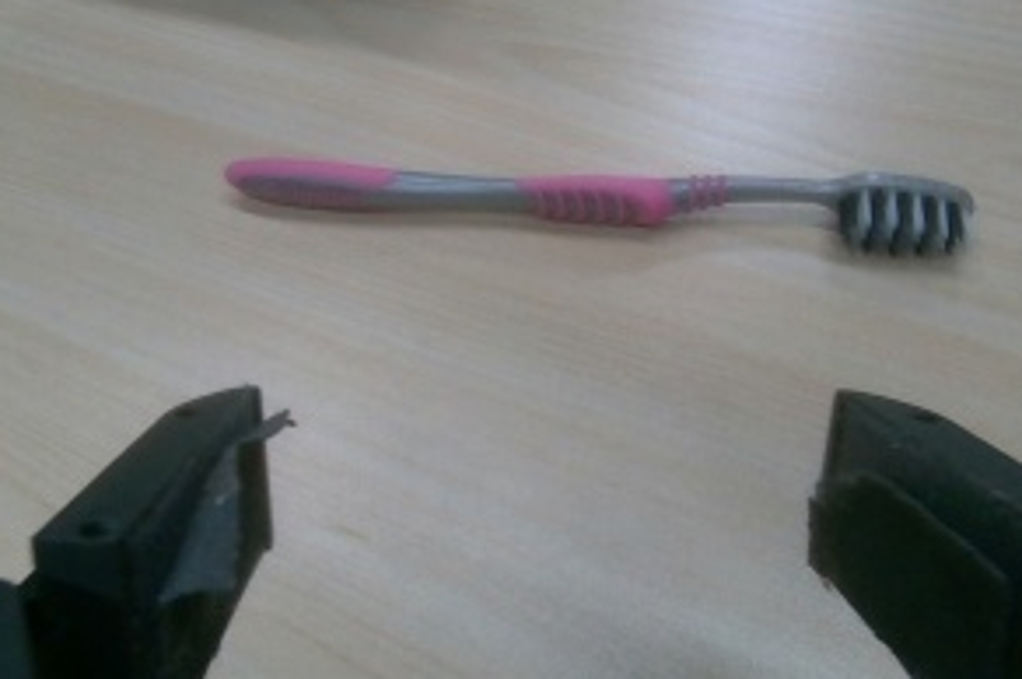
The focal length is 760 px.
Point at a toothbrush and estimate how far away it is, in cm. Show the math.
Location: (901, 211)
Opposite edges: (233, 162), (966, 219)
Apparent span = √((966 - 233)² + (219 - 162)²) = 735 px
Actual span ≈ 18.2 cm
Depth = focal length · actual span / apparent span = 760 · 18.2 / 735 = 18.8 cm
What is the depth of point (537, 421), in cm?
16.4
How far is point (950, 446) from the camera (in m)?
0.078
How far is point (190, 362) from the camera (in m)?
0.180
